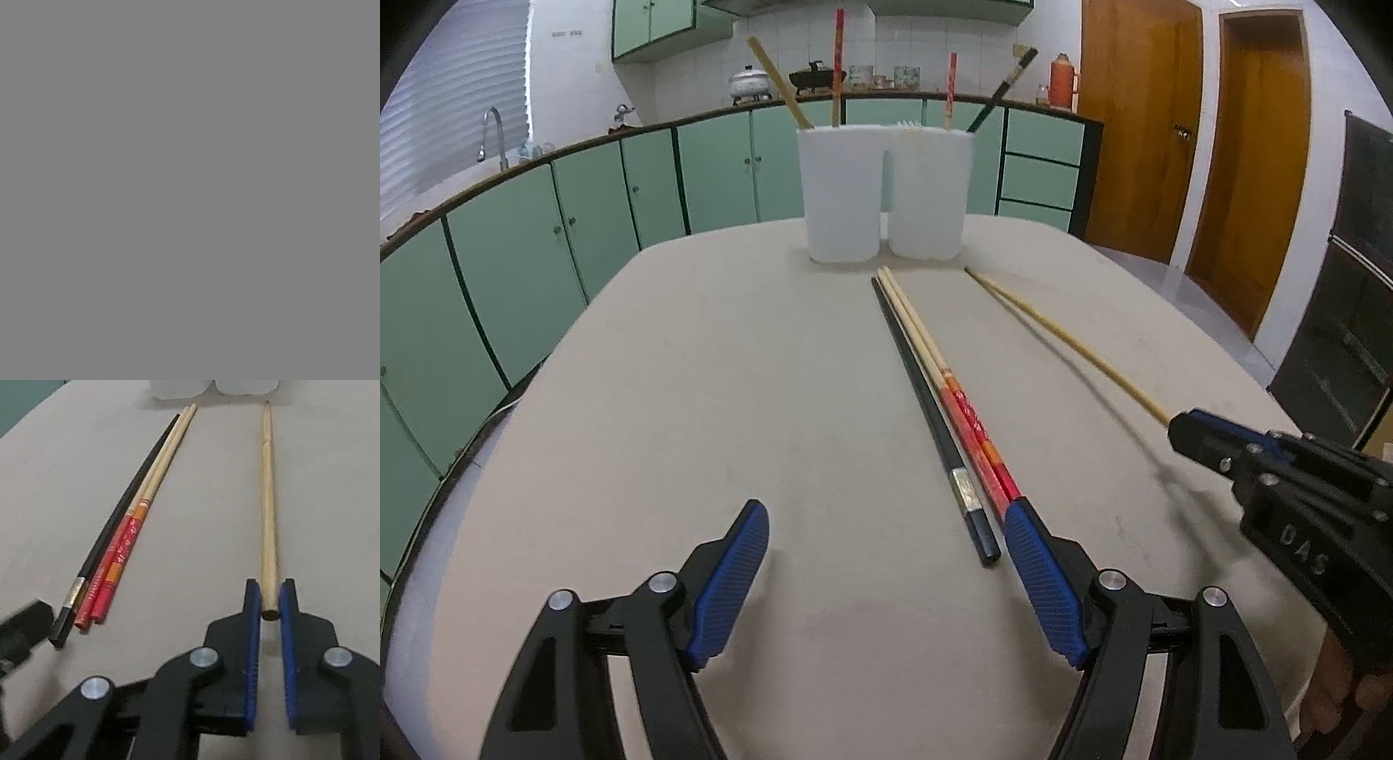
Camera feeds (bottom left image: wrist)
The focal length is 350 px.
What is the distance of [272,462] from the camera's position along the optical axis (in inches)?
8.54

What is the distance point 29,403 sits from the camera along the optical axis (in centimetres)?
135.6

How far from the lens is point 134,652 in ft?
0.514

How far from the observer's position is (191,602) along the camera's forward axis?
0.550 ft

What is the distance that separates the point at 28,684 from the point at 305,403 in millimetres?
303

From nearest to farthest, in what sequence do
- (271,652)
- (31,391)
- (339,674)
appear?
1. (339,674)
2. (271,652)
3. (31,391)

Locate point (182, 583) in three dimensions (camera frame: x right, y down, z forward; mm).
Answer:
(-4, 7, 176)

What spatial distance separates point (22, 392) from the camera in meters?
1.308

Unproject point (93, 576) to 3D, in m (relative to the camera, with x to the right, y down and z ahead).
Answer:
(-0.056, 0.005, 0.194)

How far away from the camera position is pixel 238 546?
0.183 m

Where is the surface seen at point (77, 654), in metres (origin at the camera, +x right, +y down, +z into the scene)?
(-0.057, 0.042, 0.163)

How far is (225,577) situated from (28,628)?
98 millimetres

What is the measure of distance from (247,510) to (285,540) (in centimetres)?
3.3

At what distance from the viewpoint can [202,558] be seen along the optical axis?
18.4 cm

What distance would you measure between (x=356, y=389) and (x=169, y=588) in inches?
10.52

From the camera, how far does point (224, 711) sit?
71 mm

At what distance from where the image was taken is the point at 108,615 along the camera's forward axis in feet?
0.571

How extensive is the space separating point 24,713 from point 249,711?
0.128 meters

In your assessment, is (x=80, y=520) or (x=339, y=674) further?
(x=80, y=520)

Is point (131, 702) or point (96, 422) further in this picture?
point (96, 422)

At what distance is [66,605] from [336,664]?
14.4 cm

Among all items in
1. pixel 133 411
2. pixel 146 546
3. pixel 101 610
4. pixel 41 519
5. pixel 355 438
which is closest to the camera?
pixel 101 610

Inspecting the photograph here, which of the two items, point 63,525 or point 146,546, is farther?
point 63,525
